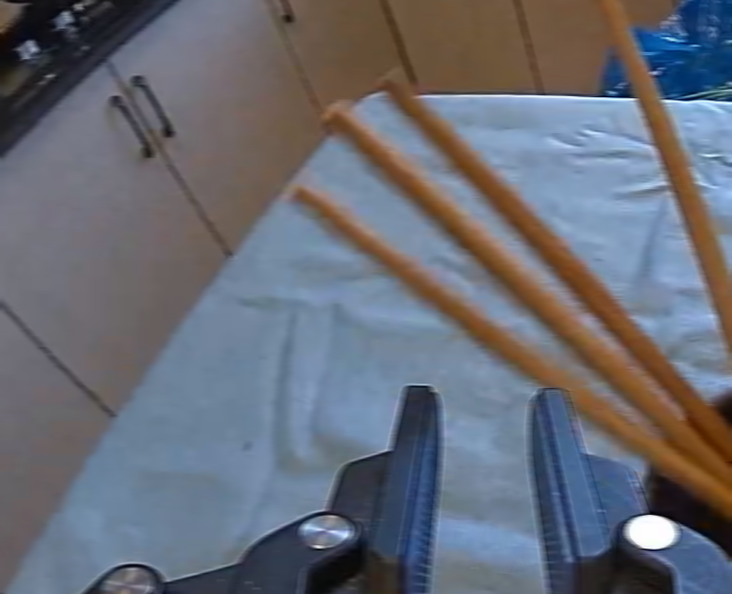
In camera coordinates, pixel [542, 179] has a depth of 0.411 m.
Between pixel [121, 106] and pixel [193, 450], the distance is 0.829 m.
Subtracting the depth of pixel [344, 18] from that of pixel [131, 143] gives -0.389 m.
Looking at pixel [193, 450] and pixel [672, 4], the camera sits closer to pixel [193, 450].
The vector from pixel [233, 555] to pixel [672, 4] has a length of 1.331 m.
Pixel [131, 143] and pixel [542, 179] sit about 0.845 m from each other.
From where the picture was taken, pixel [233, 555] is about 0.310 m away.
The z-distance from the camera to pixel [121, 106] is 1.017 m.
